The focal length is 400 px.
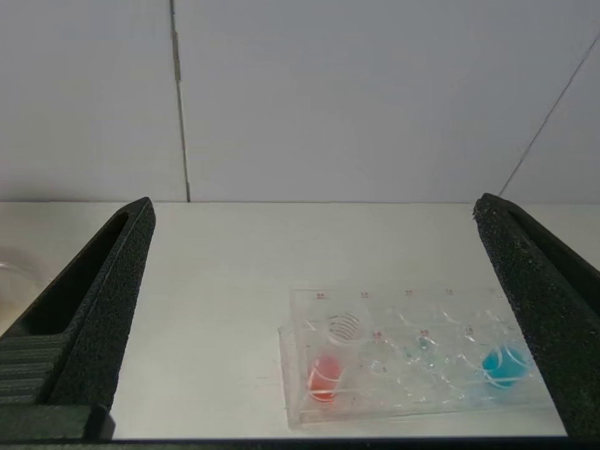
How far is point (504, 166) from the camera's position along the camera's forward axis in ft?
1.677

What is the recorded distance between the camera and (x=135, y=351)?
1.158ft

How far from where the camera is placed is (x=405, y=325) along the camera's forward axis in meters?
0.404

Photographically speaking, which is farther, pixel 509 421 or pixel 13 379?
pixel 509 421

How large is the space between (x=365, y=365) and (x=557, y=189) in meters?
0.390

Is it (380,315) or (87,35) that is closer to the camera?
(87,35)

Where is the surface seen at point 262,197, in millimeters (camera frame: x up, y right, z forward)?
(34, -47, 494)

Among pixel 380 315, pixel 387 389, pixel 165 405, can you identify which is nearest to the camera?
pixel 165 405

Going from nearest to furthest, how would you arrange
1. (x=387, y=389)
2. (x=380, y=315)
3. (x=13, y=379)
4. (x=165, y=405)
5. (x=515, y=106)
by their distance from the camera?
(x=13, y=379) < (x=165, y=405) < (x=387, y=389) < (x=380, y=315) < (x=515, y=106)

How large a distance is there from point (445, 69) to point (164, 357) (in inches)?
15.12

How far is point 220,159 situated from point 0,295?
0.249 m

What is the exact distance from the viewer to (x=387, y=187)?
51.0 cm

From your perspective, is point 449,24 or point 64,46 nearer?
point 64,46

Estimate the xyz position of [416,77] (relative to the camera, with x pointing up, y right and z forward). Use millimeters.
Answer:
(148, 117, 407)

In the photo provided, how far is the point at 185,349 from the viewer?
36.0 cm

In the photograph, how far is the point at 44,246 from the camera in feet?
1.335

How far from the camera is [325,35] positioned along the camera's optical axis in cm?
36.5

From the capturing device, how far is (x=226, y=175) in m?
0.462

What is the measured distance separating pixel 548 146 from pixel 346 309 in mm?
325

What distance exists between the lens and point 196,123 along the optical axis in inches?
16.10

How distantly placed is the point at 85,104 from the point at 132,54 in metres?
0.072

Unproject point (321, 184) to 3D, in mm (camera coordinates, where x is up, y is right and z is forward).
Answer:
(49, 26, 492)
